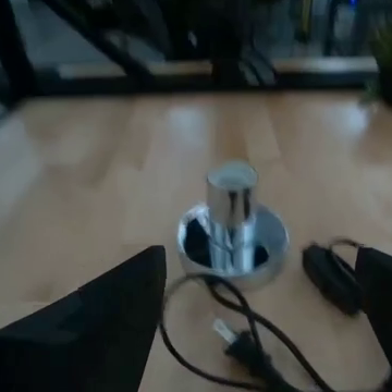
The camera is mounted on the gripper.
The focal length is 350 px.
The range from the camera to the socket at pixel (233, 223) is twenty-seven centimetres.
The nearer to the camera, of pixel (379, 262) and pixel (268, 251), is pixel (379, 262).
Between the socket at pixel (233, 223) and pixel (295, 251), the distance is seven centimetres.
Of pixel (387, 157) and pixel (135, 110), the one in front from the camera's view is pixel (387, 157).
Pixel (292, 100) sits fifty-eight centimetres from the camera.
Pixel (295, 251) is at a depth of thirty centimetres.
